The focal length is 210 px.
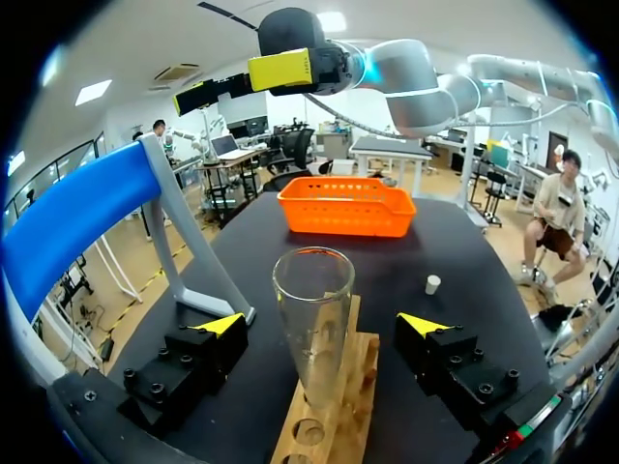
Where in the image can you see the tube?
(311, 308)

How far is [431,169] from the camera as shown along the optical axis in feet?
12.234

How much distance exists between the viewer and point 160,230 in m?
0.216

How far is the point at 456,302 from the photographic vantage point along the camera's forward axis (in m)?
0.268

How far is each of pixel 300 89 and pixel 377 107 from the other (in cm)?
507.2

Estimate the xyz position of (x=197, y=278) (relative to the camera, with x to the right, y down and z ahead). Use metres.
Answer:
(-0.238, 0.073, 0.348)

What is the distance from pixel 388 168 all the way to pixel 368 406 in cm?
407.3

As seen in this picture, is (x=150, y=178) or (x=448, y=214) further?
(x=448, y=214)

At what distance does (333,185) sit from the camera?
520 millimetres

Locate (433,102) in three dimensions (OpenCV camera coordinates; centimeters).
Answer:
(18.3, -22.2, 23.4)

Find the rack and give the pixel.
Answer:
(359, 378)

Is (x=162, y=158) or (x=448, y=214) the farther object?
(x=448, y=214)

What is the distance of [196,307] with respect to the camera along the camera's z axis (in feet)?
0.926

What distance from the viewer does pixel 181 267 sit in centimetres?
159.9

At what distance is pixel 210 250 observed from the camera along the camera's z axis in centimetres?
21.8

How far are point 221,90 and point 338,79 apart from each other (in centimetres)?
11.4

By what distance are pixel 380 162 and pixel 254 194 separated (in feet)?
9.032

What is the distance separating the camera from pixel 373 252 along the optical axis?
39.2 cm

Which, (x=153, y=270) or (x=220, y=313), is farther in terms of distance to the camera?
(x=153, y=270)
